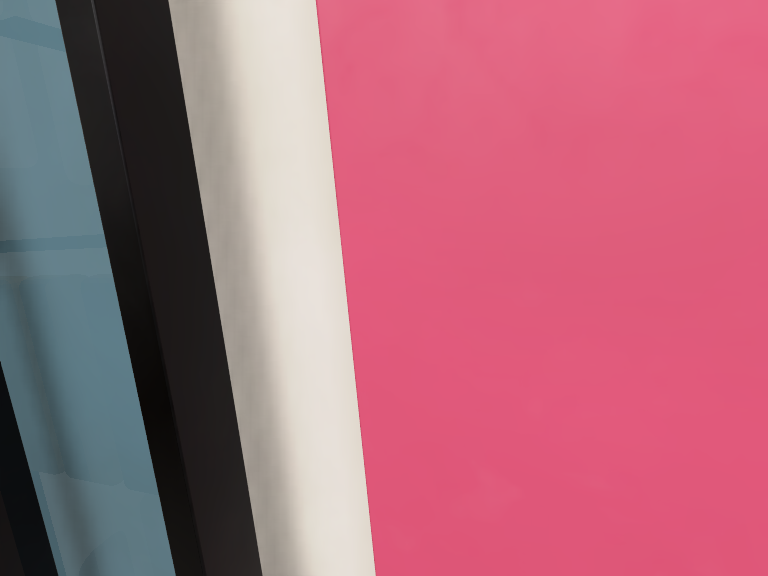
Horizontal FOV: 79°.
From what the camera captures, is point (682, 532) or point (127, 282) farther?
point (127, 282)

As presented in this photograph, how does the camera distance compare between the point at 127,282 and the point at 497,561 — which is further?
the point at 127,282

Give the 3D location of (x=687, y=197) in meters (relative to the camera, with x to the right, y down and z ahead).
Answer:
(0.119, -0.035, 0.181)

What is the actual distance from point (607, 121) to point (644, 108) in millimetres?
13

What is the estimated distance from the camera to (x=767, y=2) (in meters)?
0.160

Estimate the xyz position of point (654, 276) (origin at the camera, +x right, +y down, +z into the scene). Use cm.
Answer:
(11.2, -0.5, 19.1)

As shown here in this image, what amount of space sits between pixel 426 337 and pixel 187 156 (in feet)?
0.704

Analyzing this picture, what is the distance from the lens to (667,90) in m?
0.176

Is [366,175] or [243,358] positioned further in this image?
[243,358]

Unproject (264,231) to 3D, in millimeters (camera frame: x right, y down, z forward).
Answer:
(-95, -45, 369)

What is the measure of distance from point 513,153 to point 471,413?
12.6 centimetres

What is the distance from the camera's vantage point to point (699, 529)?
0.681 feet

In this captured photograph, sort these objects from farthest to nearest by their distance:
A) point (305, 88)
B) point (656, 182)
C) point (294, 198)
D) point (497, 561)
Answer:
1. point (294, 198)
2. point (305, 88)
3. point (497, 561)
4. point (656, 182)

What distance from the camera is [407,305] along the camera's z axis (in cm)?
23.2

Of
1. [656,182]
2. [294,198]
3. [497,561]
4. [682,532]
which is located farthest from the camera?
[294,198]

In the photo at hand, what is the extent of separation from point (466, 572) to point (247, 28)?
38.2cm

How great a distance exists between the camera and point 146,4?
28.9cm

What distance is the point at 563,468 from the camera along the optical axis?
0.223m

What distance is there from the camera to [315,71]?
325 mm

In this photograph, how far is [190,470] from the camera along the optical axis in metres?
0.321

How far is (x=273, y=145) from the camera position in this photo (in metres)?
0.349

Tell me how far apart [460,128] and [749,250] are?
123 millimetres

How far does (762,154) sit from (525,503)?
183 millimetres
